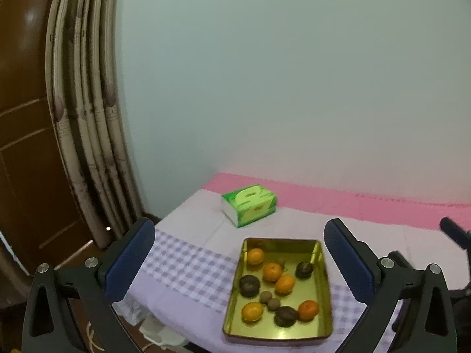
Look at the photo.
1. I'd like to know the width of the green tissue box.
4.2 in
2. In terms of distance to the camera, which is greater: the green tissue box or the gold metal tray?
The green tissue box
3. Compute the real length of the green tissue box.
6.3 in
